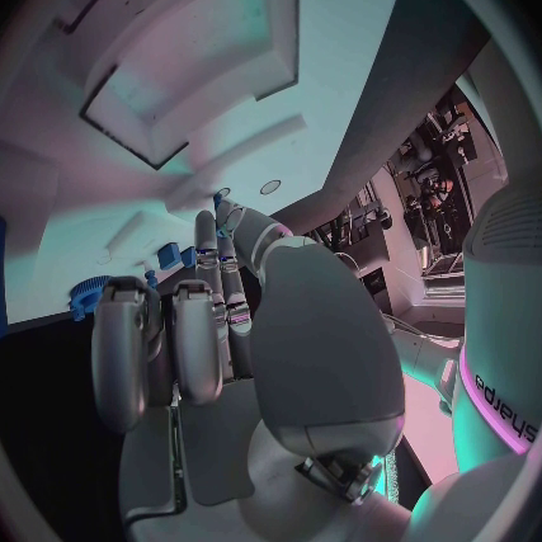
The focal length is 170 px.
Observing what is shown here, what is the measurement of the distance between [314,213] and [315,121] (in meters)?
0.31

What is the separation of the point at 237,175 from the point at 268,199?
7.5cm

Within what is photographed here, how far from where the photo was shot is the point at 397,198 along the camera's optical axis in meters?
2.29

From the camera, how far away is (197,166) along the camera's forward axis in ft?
0.32

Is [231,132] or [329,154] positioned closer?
[231,132]

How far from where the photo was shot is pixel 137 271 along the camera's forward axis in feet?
0.57

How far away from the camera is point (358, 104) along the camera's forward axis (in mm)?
101

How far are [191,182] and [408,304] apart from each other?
11.169 feet

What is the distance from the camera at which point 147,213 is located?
104 mm

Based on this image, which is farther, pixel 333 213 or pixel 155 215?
pixel 333 213

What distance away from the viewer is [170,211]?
112 mm

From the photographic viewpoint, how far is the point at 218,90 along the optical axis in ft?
0.15

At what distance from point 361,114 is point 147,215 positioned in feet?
0.61

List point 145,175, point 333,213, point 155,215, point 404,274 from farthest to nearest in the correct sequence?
1. point 404,274
2. point 333,213
3. point 155,215
4. point 145,175

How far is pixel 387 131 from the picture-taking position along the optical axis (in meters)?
0.15

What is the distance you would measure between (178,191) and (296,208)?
22.8 centimetres

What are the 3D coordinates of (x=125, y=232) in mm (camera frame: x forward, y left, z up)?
(103, 114, 25)

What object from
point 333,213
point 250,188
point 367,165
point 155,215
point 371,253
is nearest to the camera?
point 155,215

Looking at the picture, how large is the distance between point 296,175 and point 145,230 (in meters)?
0.15

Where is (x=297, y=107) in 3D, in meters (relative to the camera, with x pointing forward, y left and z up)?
(0.086, -0.017, 0.081)

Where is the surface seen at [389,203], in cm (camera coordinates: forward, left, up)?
(230.8, -190.3, 87.7)

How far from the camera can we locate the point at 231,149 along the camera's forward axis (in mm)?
97

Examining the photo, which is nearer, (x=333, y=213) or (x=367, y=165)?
(x=367, y=165)
